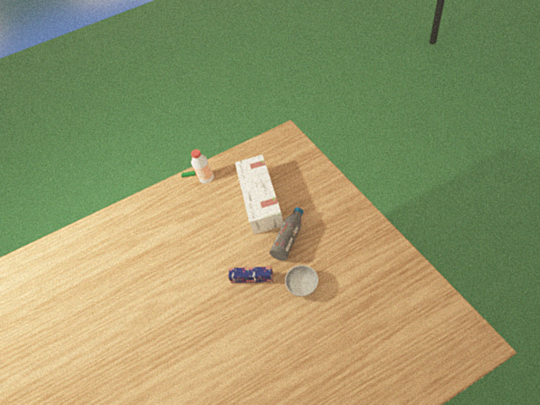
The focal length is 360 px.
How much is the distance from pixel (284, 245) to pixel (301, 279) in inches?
4.0 inches
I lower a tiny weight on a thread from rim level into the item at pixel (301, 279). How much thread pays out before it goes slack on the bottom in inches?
0.9 inches
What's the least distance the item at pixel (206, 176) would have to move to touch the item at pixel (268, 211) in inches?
3.8 inches
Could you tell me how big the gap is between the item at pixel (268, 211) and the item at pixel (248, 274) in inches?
5.1 inches
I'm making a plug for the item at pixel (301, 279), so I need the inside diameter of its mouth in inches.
3.3 inches
